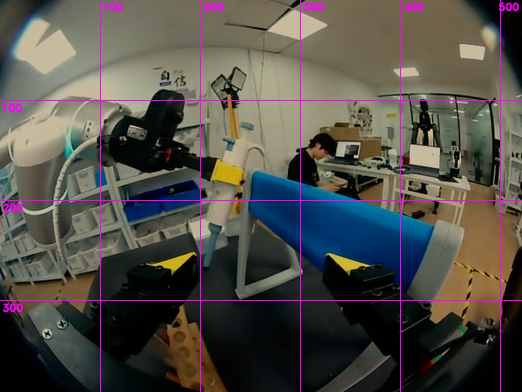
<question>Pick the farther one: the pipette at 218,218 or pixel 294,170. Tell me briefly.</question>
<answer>Pixel 294,170, I'd say.</answer>
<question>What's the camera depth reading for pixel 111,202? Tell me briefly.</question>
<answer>Pixel 111,202 sits about 142.3 cm away.</answer>
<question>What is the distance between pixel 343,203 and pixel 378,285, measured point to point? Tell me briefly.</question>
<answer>Just about 7.8 cm.</answer>
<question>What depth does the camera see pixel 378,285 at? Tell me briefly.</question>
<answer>Around 5.9 cm.</answer>
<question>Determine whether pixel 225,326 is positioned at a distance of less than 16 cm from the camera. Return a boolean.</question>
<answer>False</answer>
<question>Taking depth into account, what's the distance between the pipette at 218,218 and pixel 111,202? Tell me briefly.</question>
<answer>The distance is about 194.7 cm.</answer>
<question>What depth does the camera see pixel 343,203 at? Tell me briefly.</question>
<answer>It's roughly 12.9 cm from the lens.</answer>
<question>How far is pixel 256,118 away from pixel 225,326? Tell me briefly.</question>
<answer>The distance is about 260.7 cm.</answer>
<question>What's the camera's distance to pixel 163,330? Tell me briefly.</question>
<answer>24.8 cm from the camera.</answer>
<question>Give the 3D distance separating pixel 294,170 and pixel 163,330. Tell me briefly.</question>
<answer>Around 151.3 cm.</answer>
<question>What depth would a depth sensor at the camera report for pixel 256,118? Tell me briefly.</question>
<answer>Pixel 256,118 sits about 247.5 cm away.</answer>
